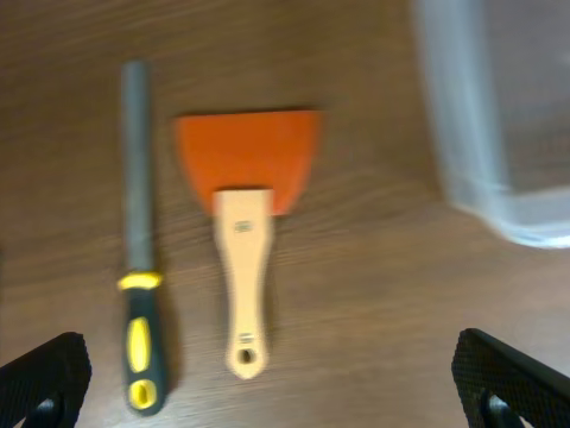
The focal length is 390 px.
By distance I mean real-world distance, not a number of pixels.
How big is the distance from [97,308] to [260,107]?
193 mm

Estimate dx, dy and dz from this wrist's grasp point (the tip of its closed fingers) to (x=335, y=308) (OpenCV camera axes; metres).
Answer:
(0.038, 0.031, 0.171)

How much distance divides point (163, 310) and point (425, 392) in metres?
0.19

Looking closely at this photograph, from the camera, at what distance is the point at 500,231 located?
25.1cm

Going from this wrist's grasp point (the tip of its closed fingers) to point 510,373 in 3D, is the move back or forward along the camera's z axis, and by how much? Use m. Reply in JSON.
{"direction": "back", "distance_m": 0.020}

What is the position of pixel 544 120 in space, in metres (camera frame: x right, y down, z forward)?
(0.164, -0.059, 0.246)

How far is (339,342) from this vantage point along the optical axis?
266 mm

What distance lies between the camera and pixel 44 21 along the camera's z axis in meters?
0.29

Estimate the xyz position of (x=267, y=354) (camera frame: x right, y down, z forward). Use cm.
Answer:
(-1.2, 10.0, 27.3)

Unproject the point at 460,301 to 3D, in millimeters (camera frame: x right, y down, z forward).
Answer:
(115, 58, 256)

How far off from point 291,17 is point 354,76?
6.0cm

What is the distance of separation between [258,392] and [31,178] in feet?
0.78

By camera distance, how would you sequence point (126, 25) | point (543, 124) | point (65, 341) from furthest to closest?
point (126, 25) → point (543, 124) → point (65, 341)

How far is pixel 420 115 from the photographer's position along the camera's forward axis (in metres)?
0.26

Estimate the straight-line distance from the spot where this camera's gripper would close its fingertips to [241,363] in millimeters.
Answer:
181

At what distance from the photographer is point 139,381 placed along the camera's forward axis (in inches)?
10.32

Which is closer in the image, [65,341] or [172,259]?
[65,341]

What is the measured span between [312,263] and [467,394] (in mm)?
177

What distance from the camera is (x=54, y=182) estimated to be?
0.29 meters

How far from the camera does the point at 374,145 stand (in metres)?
0.26

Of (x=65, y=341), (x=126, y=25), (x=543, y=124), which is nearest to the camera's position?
(x=65, y=341)

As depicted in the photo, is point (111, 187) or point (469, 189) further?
point (111, 187)

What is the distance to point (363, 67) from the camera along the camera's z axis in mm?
259

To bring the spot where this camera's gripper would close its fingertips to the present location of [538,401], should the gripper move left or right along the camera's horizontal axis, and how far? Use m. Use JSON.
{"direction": "right", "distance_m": 0.048}

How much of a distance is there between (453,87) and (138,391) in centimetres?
29.5

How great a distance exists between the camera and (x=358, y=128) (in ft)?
0.85
